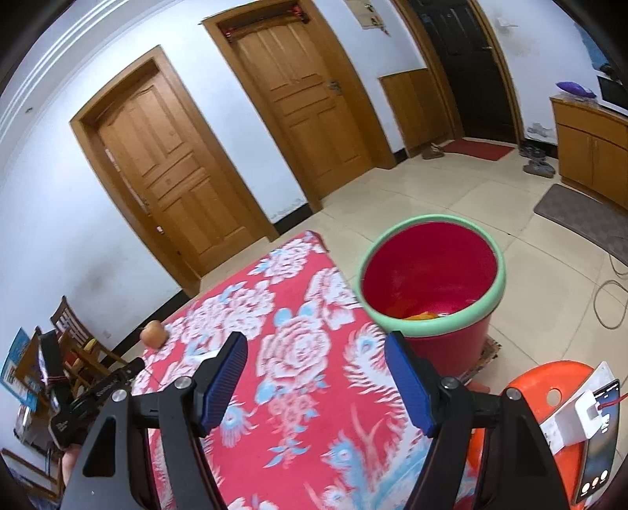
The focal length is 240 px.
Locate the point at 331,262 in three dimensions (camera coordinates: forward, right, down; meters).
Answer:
(0.426, 0.030, -0.017)

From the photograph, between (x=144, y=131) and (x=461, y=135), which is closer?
(x=144, y=131)

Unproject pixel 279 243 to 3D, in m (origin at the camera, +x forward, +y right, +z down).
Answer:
(1.944, -0.287, -0.234)

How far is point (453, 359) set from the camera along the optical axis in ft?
1.06

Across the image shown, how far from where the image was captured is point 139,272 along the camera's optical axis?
1.70 meters

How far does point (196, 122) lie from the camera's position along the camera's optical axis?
138.2 cm

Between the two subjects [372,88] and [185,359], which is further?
[372,88]

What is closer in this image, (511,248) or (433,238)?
(433,238)

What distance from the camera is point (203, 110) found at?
1355 mm

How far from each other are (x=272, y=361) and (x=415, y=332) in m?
0.19

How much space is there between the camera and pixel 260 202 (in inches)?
73.31

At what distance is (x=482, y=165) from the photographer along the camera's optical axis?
1.45 m

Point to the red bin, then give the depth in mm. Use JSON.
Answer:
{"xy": [432, 283], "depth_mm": 467}

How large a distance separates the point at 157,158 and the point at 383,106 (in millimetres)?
2077

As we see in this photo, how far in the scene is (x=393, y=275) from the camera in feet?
1.48

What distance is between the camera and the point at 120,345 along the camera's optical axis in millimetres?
1855

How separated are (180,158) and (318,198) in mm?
1339

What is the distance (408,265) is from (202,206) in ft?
6.40
